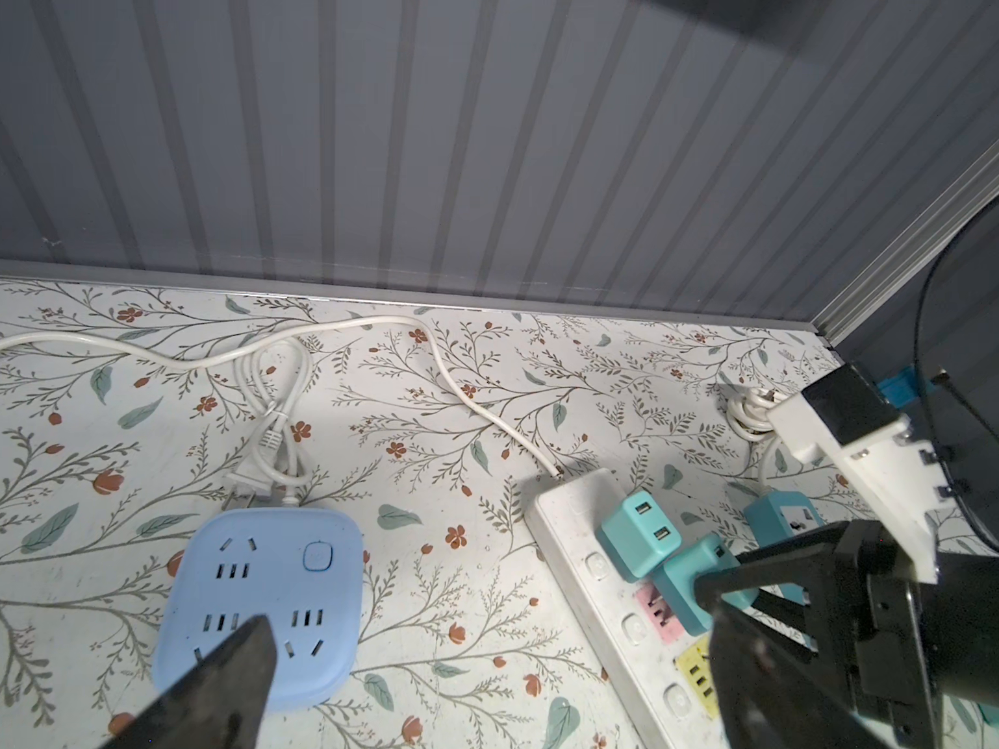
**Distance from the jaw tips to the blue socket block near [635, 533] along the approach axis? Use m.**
0.151

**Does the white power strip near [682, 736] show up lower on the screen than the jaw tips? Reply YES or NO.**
YES

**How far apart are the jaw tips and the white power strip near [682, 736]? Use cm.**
24.1

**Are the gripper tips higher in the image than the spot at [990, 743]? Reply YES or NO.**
YES

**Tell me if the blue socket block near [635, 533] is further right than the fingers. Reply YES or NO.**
YES

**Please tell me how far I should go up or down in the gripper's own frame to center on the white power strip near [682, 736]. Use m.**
0.197 down

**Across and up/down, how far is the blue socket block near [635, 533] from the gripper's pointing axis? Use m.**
0.096 to the right, 0.117 down

